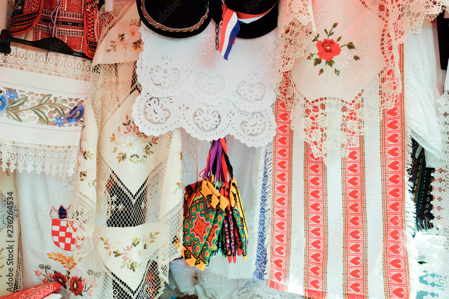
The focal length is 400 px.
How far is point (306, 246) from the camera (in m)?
1.14
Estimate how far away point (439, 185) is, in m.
1.03
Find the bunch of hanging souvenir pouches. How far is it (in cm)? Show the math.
Pixel: (213, 212)
Endpoints: (202, 270), (221, 138)
Size in the image = sqrt((221 - 202)**2 + (270 - 138)**2) = 133 px
Physical size ~ 36.0 cm
Distance = focal length * physical size / size in the image = 400 * 36.0 / 133 = 108.3 cm
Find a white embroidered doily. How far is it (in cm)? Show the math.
Pixel: (206, 88)
Endpoints: (138, 78), (274, 94)
Size in the image = sqrt((274 - 138)**2 + (94 - 78)**2) = 137 px
Physical size ~ 35.3 cm
Distance = focal length * physical size / size in the image = 400 * 35.3 / 137 = 103.1 cm
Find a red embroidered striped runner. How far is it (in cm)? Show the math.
Pixel: (281, 199)
Endpoints: (279, 289), (283, 101)
Size in the image = sqrt((283 - 279)**2 + (289 - 101)**2) = 188 px
Physical size ~ 54.5 cm
Distance = focal length * physical size / size in the image = 400 * 54.5 / 188 = 116.0 cm
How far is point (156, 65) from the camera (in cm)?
102.4
